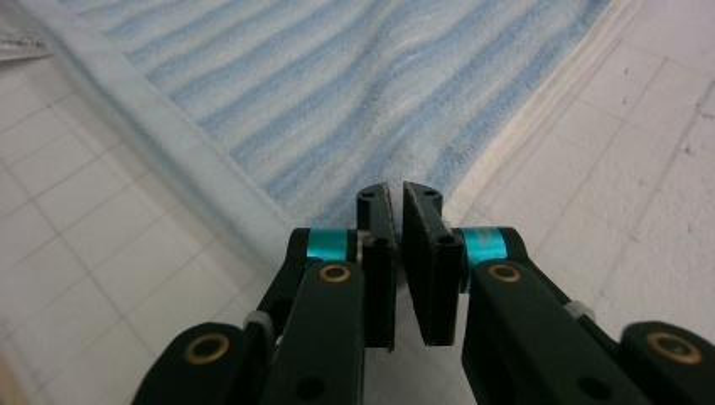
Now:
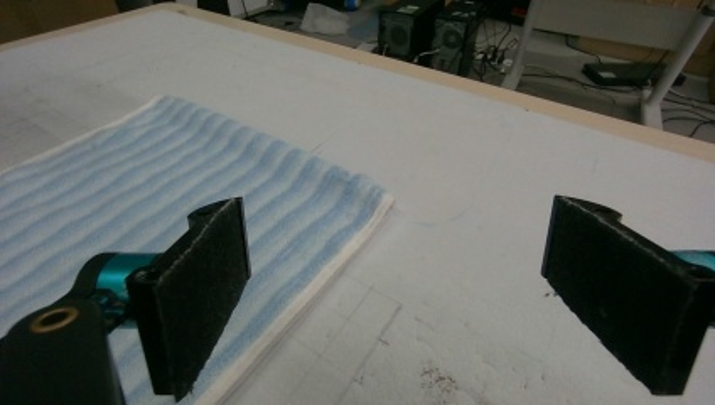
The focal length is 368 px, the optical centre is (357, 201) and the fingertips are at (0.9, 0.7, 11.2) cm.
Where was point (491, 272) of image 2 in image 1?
out of view
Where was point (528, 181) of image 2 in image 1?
out of view
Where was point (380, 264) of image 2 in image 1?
[665, 35]
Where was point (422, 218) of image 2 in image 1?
out of view
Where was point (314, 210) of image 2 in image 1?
out of view
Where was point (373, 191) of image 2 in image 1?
out of view
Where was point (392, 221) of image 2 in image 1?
out of view
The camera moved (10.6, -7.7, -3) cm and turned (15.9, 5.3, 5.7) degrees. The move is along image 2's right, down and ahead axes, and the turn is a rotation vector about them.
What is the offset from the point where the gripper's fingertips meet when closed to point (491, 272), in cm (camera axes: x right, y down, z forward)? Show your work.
Same point in image 1: out of view, so can't triangulate
Depth ≈ 22.1 cm
Right of the camera = (x - centre x) × depth / focal length = (491 - 357) × 22.1 / 368 = 8.0 cm
Down from the camera = (y - centre y) × depth / focal length = (272 - 201) × 22.1 / 368 = 4.3 cm
Offset = (right, down, depth) - fingertips = (8.0, 4.3, 22.1) - (0.9, 0.7, 11.2) = (7.1, 3.6, 10.9) cm
Between the fingers? no
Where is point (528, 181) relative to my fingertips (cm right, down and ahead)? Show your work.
Same point in image 1: out of view, so can't triangulate
Depth ≈ 28.3 cm
Right of the camera ≈ 13.3 cm
Down from the camera ≈ -1.6 cm
Offset = (right, down, depth) - fingertips = (13.3, -1.6, 28.3) - (0.9, 0.7, 11.2) = (12.4, -2.3, 17.1) cm
Between the fingers? no
